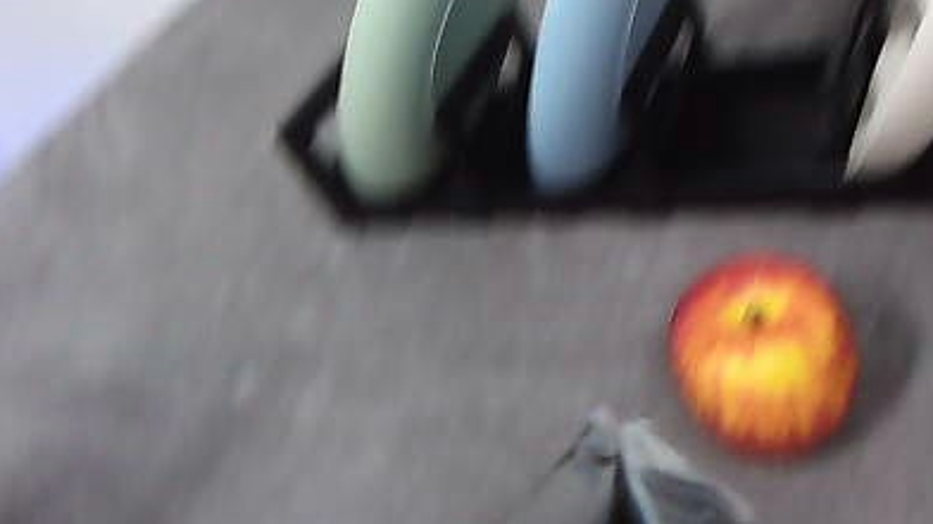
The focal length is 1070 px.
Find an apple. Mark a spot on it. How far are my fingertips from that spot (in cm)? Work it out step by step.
Where the fingertips would meet: pixel (620, 448), depth ≈ 13.4 cm
Apple: pixel (762, 356), depth ≈ 37.9 cm
Ahead = object depth - fingertip depth = 37.9 - 13.4 = 24.5 cm
Right of the fingertips ≈ 5.0 cm
Down from the fingertips ≈ 1.5 cm
Total distance = sqrt(ahead^2 + right^2 + down^2) = sqrt(24.5^2 + 5.0^2 + 1.5^2) = 25.0 cm
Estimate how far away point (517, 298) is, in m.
0.551
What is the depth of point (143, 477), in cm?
55.9
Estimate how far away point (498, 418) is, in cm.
49.5
